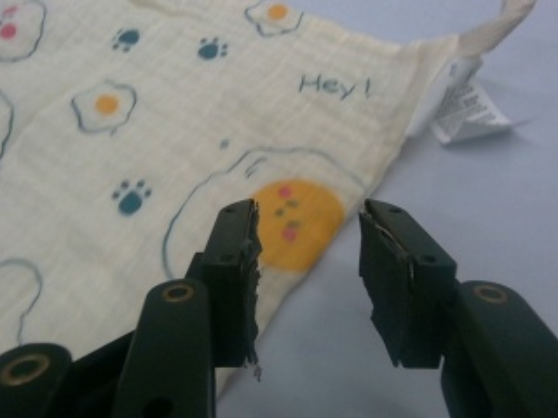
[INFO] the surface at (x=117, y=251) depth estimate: 14.5cm
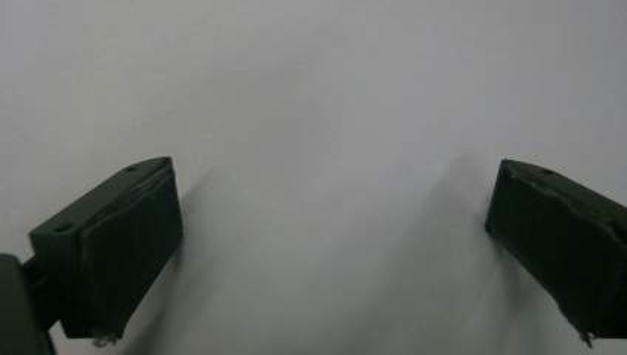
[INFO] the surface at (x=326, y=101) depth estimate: 12.1cm
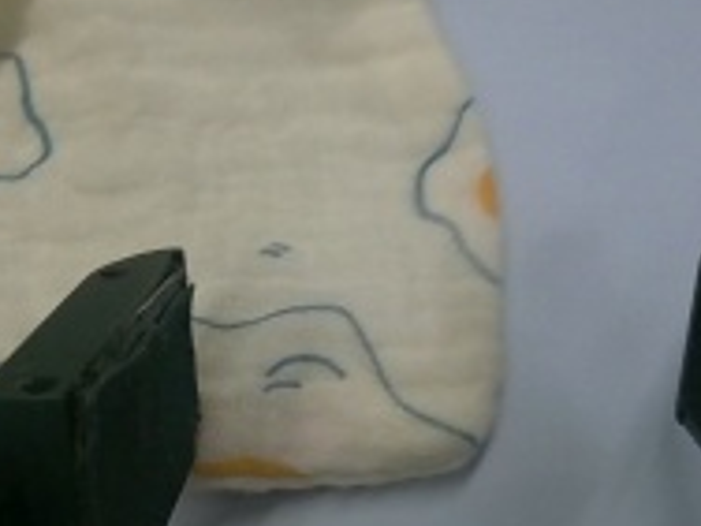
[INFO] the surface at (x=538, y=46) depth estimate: 14.5cm
